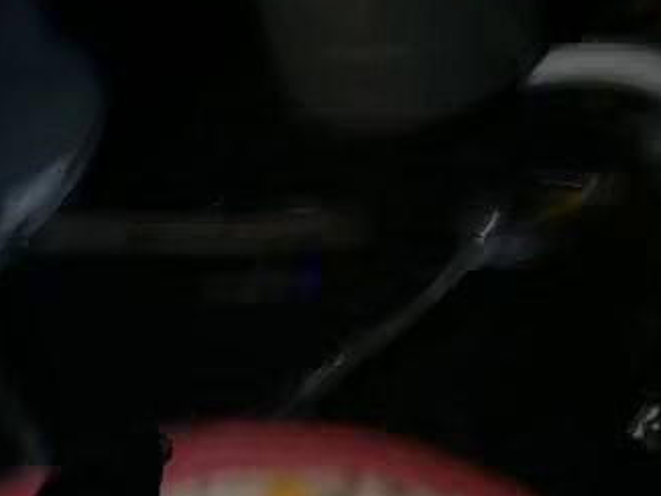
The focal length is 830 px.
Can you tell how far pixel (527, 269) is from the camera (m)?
0.258 m
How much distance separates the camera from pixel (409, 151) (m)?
0.311 m
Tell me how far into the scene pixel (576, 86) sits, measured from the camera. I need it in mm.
335 mm
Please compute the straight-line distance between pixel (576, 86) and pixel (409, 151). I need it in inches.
3.1 in
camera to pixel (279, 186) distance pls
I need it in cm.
30.1 cm
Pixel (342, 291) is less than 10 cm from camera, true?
Nope
